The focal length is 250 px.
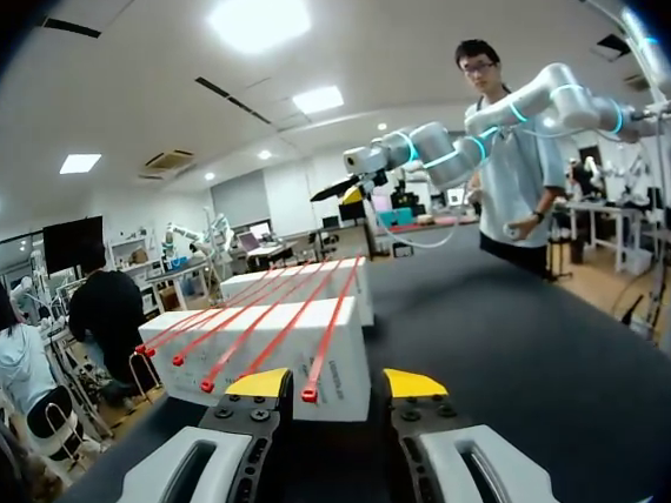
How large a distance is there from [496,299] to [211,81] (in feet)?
9.174

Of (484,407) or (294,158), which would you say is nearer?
(484,407)

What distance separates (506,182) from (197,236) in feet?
9.520

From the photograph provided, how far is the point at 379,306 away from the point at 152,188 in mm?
5662

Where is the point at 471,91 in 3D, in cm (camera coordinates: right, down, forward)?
(208.6, -254.2, 286.0)

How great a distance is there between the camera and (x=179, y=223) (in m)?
4.889

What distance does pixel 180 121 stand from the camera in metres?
2.379

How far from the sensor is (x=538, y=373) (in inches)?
7.06

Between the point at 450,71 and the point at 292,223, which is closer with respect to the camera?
the point at 450,71

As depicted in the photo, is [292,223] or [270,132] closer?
[270,132]

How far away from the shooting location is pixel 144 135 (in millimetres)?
2253

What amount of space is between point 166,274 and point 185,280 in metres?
2.393

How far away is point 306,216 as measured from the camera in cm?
541.1

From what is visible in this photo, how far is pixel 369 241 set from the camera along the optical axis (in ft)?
16.724

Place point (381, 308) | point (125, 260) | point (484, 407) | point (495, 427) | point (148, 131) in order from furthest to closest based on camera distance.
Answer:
point (125, 260) → point (148, 131) → point (381, 308) → point (484, 407) → point (495, 427)

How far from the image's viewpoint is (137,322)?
968 millimetres

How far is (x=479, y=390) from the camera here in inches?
7.66

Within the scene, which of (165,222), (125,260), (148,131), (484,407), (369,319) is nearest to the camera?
(484,407)

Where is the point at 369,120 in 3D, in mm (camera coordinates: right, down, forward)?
(557, -2233, 3791)

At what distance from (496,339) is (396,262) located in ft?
1.894

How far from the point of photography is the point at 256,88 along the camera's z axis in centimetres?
229.4

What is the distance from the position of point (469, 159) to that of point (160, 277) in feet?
10.730

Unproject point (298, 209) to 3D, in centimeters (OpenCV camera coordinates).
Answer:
(-81.2, -92.0, 539.4)
